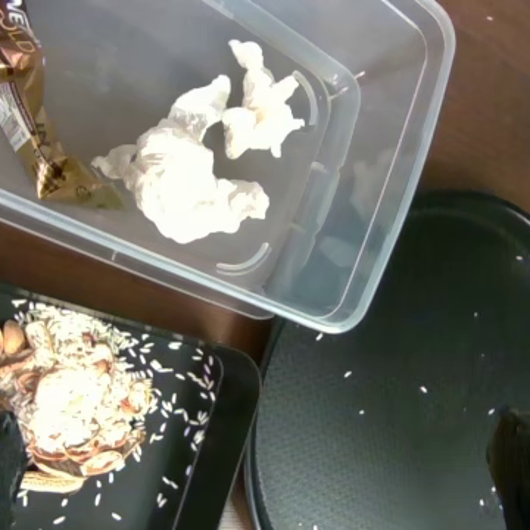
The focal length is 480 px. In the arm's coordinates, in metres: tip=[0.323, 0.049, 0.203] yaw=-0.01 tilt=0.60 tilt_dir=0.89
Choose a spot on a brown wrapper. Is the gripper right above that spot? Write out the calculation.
Brown wrapper: pixel (9, 68)
Going straight down, the gripper lands at: (122, 321)
Offset right in the picture ≈ -0.059 m
Offset up in the picture ≈ 0.130 m
Picture right, in the arm's axes = (cos(yaw), sin(yaw)) = (cos(-0.01), sin(-0.01)) = (1.000, -0.010)
Picture up, in the arm's axes = (-sin(yaw), cos(yaw)) = (0.010, 1.000)
Move = offset right × picture right + offset up × picture up = -0.059 × (1.000, -0.010) + 0.130 × (0.010, 1.000) = (-0.058, 0.131) m
Target = tip + move = (0.323, 0.049) + (-0.058, 0.131) = (0.265, 0.180) m
Length of the move = √((-0.058)² + 0.131²) = 0.143 m
Lined up (within 0.02 m)? 0.143 ≥ 0.02, so no
